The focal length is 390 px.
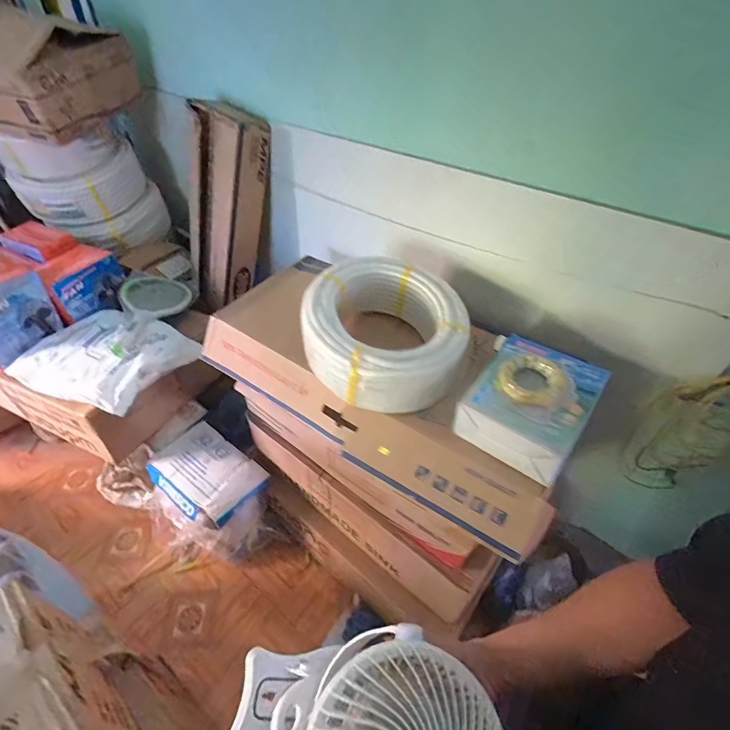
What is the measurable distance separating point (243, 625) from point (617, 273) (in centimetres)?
152.2

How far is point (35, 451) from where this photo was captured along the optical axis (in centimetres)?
169.7

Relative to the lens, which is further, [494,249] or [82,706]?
[494,249]

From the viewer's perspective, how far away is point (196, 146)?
4.358 ft

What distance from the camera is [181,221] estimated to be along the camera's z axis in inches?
75.24

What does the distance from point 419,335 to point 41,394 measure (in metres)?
1.17

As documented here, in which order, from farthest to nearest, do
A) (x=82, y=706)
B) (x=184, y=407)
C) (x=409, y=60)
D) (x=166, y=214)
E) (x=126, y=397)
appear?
1. (x=166, y=214)
2. (x=184, y=407)
3. (x=126, y=397)
4. (x=409, y=60)
5. (x=82, y=706)

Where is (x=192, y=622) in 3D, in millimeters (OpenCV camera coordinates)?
(-568, 847, 1294)

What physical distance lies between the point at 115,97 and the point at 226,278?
737 mm

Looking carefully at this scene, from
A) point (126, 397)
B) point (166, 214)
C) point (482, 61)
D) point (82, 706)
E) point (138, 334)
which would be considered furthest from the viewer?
point (166, 214)

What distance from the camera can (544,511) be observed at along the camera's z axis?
775 millimetres

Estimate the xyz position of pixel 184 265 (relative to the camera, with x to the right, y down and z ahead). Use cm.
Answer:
(-78.3, -43.3, 170.1)

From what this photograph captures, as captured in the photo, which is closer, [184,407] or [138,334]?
[138,334]

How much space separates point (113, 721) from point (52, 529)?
113.4 cm

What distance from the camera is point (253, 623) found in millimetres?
1326

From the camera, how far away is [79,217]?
63.87 inches

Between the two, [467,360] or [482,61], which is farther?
[467,360]

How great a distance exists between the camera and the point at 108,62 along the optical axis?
1.34 m

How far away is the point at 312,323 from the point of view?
2.847 feet

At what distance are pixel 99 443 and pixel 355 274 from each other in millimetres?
989

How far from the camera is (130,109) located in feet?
5.30

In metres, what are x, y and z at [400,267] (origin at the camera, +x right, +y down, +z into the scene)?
(0.093, -0.251, 1.012)

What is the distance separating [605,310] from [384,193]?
2.232 feet
